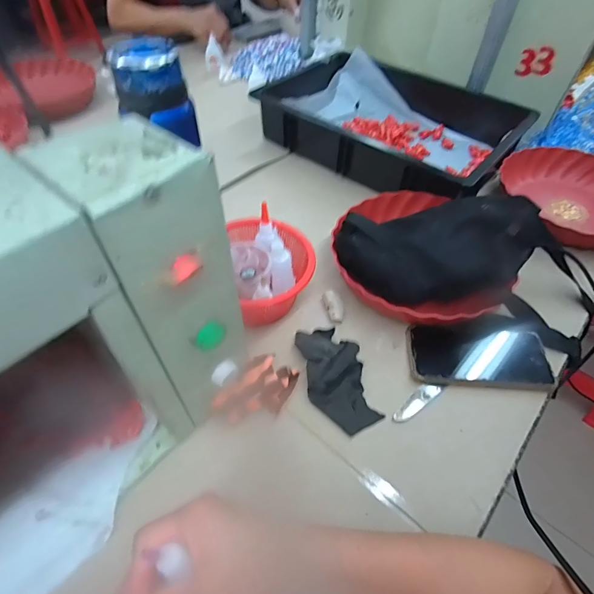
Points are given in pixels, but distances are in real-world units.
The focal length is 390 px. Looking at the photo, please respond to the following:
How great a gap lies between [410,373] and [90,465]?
347 millimetres

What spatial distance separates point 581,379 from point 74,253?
1.28 m

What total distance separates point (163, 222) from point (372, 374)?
0.31 m

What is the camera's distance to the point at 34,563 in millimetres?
326

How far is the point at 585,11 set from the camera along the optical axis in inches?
24.85

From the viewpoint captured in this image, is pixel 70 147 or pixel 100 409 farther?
pixel 100 409

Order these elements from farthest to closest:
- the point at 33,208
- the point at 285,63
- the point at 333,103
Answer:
1. the point at 285,63
2. the point at 333,103
3. the point at 33,208

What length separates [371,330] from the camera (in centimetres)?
49.0

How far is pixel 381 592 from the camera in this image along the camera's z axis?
0.32 metres

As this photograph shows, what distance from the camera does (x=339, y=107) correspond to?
2.763 feet

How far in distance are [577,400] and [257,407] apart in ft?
3.71

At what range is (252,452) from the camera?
393 millimetres

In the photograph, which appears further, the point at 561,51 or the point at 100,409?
the point at 561,51

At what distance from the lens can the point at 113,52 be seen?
36.8 centimetres

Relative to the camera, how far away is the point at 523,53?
71.2cm

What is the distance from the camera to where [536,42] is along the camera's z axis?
693 millimetres

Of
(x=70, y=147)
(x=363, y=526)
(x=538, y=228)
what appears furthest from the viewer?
(x=538, y=228)

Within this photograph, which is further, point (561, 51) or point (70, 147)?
point (561, 51)

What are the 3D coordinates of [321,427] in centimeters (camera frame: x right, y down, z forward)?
(2.6, 13.7, 40.8)

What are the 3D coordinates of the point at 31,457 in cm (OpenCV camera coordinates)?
(-25.7, 15.6, 37.5)

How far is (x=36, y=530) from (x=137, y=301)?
0.25m

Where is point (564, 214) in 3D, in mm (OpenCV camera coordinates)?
(444, -137, 643)

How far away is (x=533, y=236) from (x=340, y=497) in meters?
0.39
